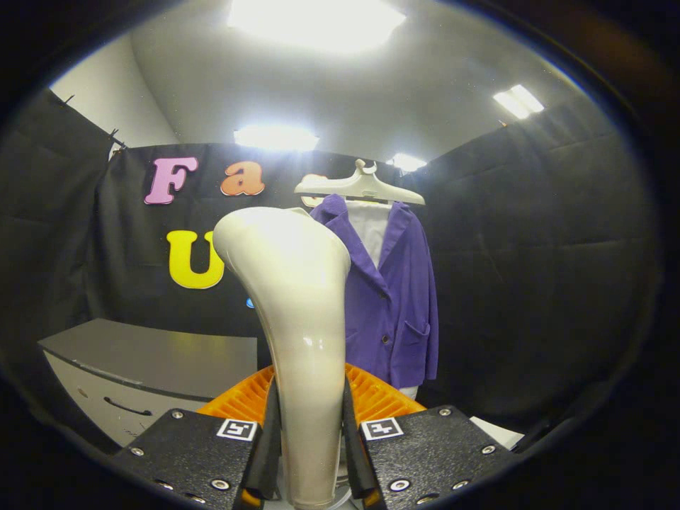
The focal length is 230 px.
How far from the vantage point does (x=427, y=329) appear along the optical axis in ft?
1.81

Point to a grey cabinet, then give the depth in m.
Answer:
(147, 368), 0.270 m

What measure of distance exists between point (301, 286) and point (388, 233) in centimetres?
50.3

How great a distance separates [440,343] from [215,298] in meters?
1.07

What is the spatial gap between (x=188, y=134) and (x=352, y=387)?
3415 millimetres

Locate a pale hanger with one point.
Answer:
[361, 185]

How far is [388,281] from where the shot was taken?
22.07 inches

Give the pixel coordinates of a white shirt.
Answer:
[372,227]

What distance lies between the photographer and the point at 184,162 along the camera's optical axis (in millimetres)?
920

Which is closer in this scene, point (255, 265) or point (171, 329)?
point (255, 265)

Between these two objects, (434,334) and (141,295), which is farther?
(141,295)

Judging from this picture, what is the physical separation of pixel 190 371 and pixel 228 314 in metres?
0.61

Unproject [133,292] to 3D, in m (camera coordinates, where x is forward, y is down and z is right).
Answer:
(0.701, 0.178, -0.891)

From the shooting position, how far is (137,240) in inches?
29.53

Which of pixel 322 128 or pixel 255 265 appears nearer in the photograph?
pixel 255 265

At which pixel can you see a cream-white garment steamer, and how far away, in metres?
(292, 297), 0.108 metres

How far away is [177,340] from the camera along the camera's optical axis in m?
0.43

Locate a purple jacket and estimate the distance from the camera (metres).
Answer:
(394, 297), 0.555 metres

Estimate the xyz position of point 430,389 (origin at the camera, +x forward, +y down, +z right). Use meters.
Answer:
(0.939, 0.773, 0.495)

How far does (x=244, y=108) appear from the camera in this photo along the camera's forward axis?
6.456 feet

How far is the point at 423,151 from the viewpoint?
121.97 inches

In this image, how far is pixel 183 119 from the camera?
1.81 meters
